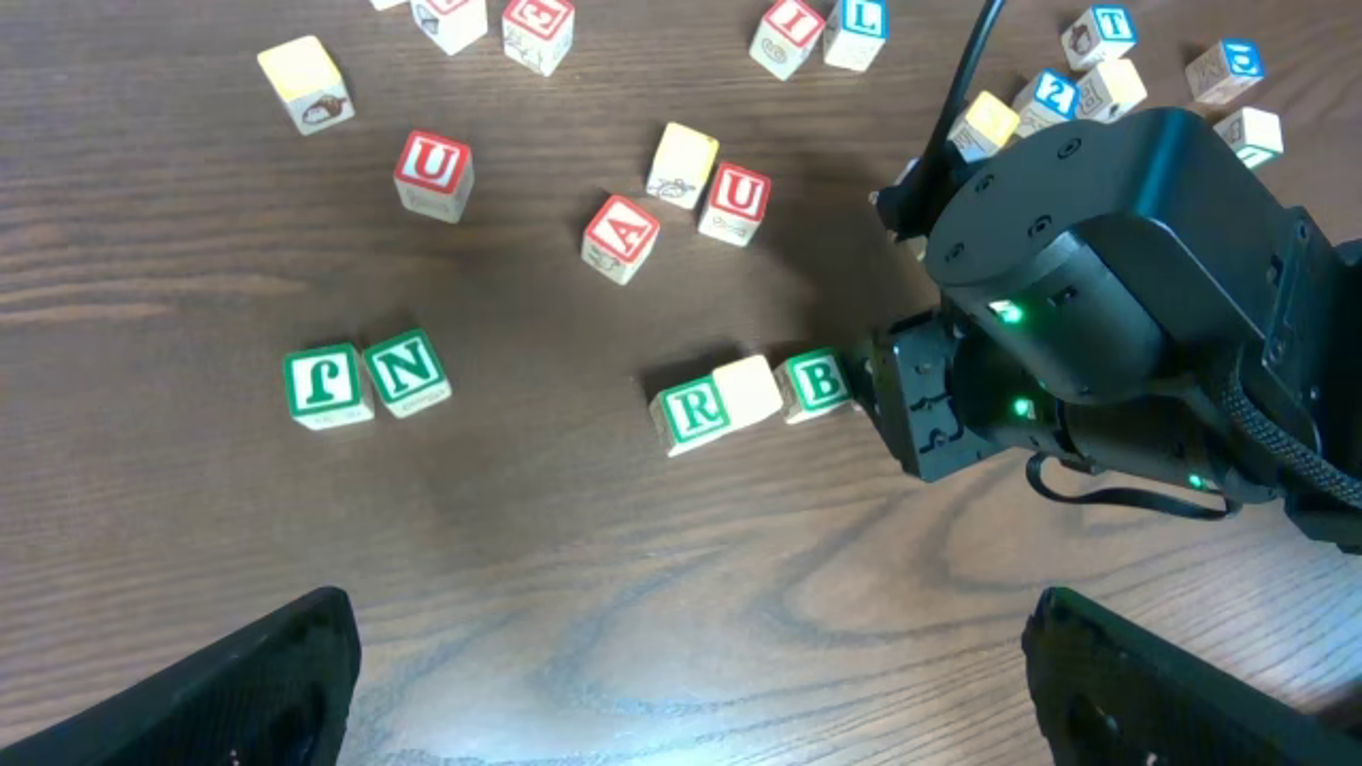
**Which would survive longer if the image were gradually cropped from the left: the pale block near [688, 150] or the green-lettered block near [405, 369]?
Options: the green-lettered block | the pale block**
the pale block

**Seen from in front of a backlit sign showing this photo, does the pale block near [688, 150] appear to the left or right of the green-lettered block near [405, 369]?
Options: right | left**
right

